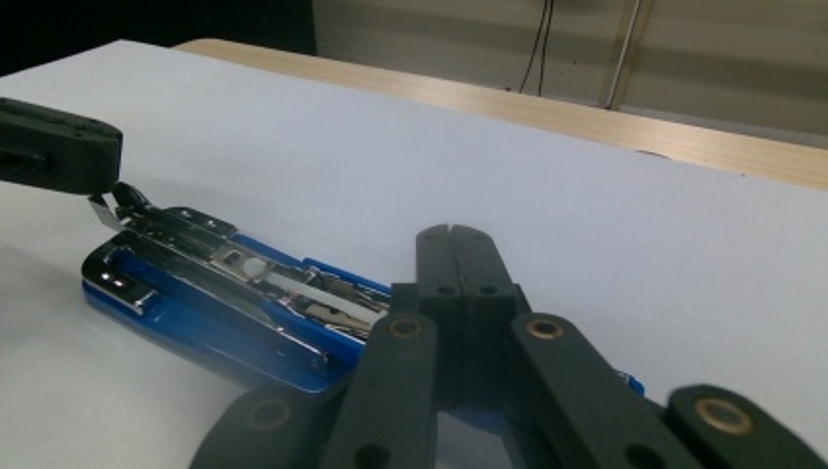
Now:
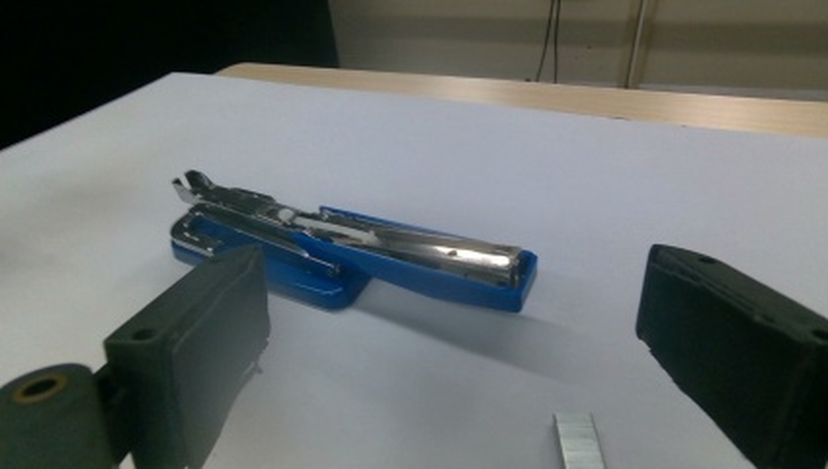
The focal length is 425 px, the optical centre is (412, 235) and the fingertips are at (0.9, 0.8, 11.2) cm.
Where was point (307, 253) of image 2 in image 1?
[281, 327]
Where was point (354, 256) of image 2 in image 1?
[354, 348]
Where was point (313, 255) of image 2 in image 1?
[289, 331]
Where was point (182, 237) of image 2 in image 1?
[99, 280]
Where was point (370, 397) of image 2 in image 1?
out of view
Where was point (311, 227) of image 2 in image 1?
[290, 291]
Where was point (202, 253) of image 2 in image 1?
[127, 305]
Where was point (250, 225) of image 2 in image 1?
[200, 274]
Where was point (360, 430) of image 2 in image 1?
out of view
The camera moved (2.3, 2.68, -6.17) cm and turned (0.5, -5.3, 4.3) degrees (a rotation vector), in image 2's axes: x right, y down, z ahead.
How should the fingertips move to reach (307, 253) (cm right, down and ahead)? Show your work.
Match in image 1: (281, 327)
Lens distortion: small
Corrected for the turn = (281, 327) rotated by (-0.5, 5.3, -4.3) degrees = (330, 337)
Disparity in y = 337 - 253 = 84 px
Pixels from centre = 337 - 235 = 102 px
Depth = (focal length * move down - pixels from centre * move ahead) / disparity = (425 * 2.68 - 102 * (-6.17)) / 84 = (1139 - (-629.34)) / 84 = 1768.34 / 84 = 21.1 cm
Right of the camera = (x - centre x) * depth / focal length = (307 - 412) * 21.1 / 425 = -5.2 cm
Down from the camera = (y - centre y) * depth / focal length = (253 - 235) * 21.1 / 425 = 0.9 cm
From the fingertips = (right, down, depth) - fingertips = (-5.2, 0.9, 21.1) - (0.9, 0.8, 11.2) = (-6.1, 0.1, 9.9) cm
Would closing now pinch that exact spot? no
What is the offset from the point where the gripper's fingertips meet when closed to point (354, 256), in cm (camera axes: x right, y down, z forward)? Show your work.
Match in image 1: (354, 348)
Lens distortion: small
Corrected for the turn = (354, 348) rotated by (-0.5, 5.3, -4.3) degrees = (402, 354)
Disparity in y = 354 - 256 = 98 px
Pixels from centre = 354 - 235 = 119 px
Depth = (focal length * move down - pixels from centre * move ahead) / disparity = (425 * 2.68 - 119 * (-6.17)) / 98 = (1139 - (-734.23)) / 98 = 1873.23 / 98 = 19.1 cm
Right of the camera = (x - centre x) * depth / focal length = (354 - 412) * 19.1 / 425 = -2.6 cm
Down from the camera = (y - centre y) * depth / focal length = (256 - 235) * 19.1 / 425 = 0.9 cm
From the fingertips = (right, down, depth) - fingertips = (-2.6, 0.9, 19.1) - (0.9, 0.8, 11.2) = (-3.5, 0.1, 7.9) cm
Would closing now pinch that exact spot? no
